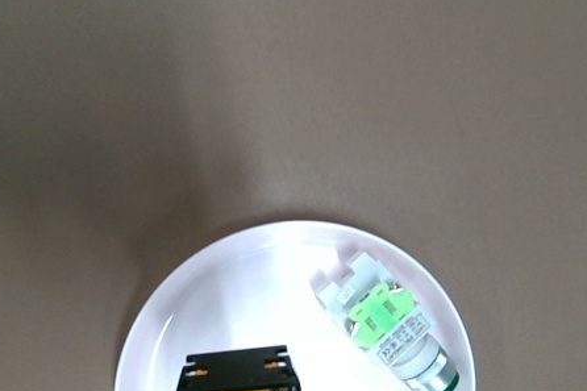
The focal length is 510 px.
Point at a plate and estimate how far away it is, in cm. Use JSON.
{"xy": [242, 294], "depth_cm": 25.9}
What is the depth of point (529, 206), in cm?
27.6
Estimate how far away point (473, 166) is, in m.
0.270
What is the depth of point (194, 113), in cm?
25.2
